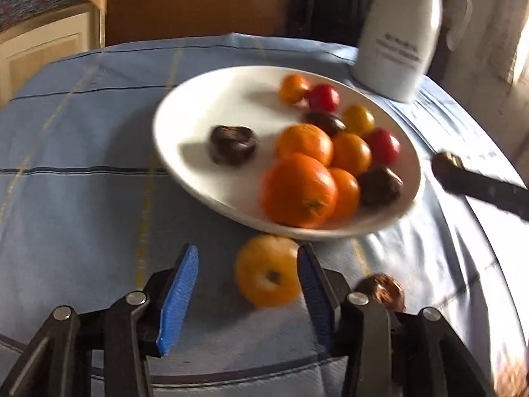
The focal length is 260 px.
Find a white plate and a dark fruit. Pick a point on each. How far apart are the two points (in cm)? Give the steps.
White plate: at (242, 95), depth ≈ 29.6 cm
Dark fruit: at (232, 146), depth ≈ 20.3 cm
Difference across the image ≈ 7.7 cm
Depth difference = 29.6 − 20.3 = 9.3 cm
Distance = √(difference across the image² + depth difference²) = √(7.7² + 9.3²) = 12.1 cm
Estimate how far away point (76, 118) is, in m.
0.26
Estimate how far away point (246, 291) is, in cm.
13.4
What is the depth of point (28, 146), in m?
0.22
